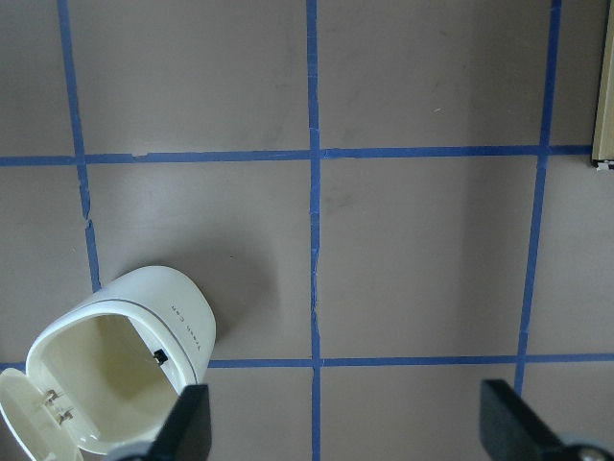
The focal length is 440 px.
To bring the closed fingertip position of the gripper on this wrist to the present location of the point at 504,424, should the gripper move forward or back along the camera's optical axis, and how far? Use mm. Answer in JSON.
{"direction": "back", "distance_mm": 33}

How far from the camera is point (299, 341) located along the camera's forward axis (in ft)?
1.67

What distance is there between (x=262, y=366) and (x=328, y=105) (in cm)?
30.2

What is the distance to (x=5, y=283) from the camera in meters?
0.49

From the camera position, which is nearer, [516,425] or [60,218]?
[516,425]

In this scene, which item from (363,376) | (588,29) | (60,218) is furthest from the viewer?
(363,376)

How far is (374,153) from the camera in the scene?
1.503ft

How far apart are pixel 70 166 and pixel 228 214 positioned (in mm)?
171

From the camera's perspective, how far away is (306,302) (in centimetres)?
49.7

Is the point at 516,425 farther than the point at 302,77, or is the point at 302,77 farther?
the point at 302,77

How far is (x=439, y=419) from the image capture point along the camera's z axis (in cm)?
53.2

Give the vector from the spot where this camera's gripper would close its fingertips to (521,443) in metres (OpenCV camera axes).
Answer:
(0.044, -0.003, -0.043)

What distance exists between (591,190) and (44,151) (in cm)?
57.3

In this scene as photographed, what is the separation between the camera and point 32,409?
34.8 centimetres

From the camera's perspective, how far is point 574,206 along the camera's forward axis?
47.0 cm

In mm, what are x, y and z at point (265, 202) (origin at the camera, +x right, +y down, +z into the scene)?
(-50, -27, 471)

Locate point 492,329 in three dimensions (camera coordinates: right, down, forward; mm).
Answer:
(205, 117, 504)

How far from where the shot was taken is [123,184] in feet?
1.53

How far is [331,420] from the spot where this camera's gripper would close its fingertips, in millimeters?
410

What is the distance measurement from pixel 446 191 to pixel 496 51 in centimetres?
14.5

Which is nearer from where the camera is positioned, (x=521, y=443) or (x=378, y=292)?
(x=521, y=443)

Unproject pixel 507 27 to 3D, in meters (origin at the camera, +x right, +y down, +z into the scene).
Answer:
(0.189, -0.194, 0.429)

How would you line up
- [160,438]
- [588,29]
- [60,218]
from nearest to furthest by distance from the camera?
[160,438]
[588,29]
[60,218]

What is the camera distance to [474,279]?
1.608 ft

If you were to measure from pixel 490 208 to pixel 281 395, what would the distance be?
0.32 metres

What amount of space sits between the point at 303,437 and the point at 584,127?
46.7 cm

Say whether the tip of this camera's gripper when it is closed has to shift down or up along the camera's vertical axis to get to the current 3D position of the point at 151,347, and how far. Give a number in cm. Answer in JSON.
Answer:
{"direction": "down", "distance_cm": 4.0}
